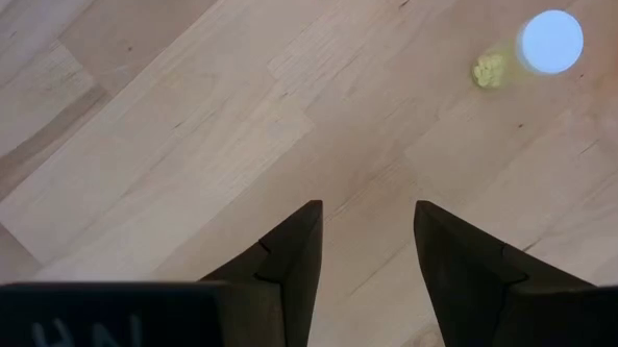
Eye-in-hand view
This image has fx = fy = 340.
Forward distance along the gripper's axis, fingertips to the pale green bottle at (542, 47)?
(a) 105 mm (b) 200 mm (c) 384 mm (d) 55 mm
d
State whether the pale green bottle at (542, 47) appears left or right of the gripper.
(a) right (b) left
a
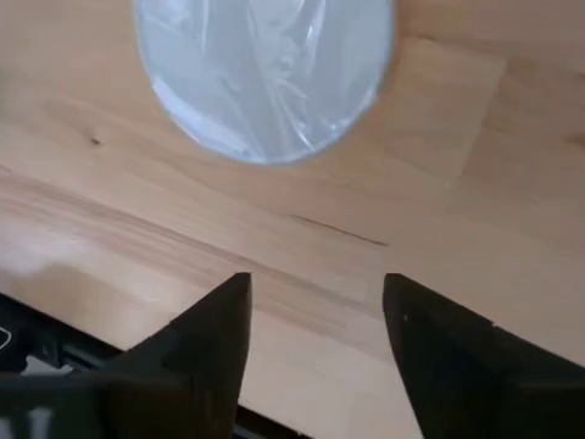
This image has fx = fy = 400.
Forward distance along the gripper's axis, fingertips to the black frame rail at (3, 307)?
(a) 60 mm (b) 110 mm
b
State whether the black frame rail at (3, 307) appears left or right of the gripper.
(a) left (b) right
a
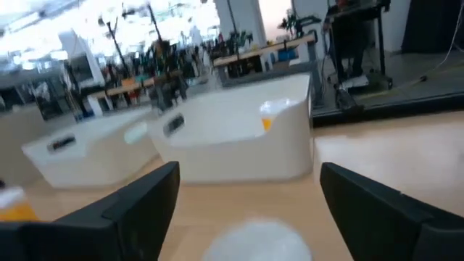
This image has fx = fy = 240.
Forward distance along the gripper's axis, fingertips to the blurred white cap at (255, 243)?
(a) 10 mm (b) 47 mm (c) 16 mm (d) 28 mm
b
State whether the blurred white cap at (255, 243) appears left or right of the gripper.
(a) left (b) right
b
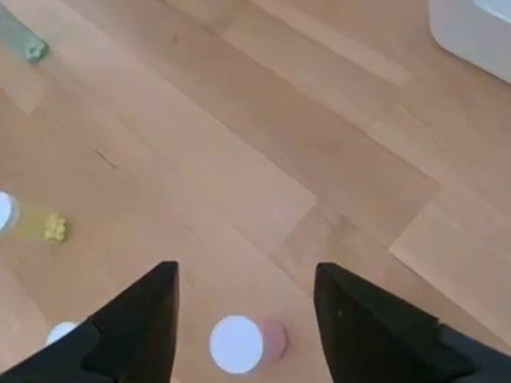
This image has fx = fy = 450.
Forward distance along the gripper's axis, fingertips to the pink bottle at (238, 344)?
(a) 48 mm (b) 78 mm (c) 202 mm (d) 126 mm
b
